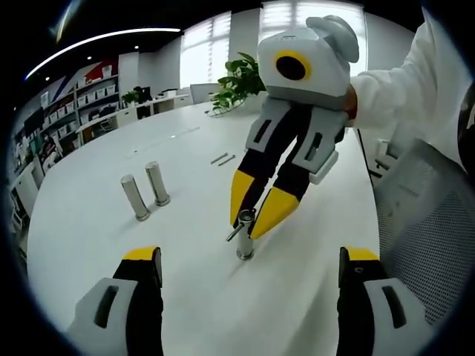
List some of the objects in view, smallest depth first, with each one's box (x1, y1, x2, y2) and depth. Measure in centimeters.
silver metal cylinder: [237, 210, 255, 260], 14.8 cm
silver metal cylinder: [121, 174, 150, 221], 15.3 cm
silver metal cylinder: [145, 162, 170, 206], 17.9 cm
green potted plant: [212, 53, 266, 113], 69.5 cm
gray mesh chair: [190, 83, 220, 104], 143.0 cm
green potted plant: [122, 90, 139, 107], 203.6 cm

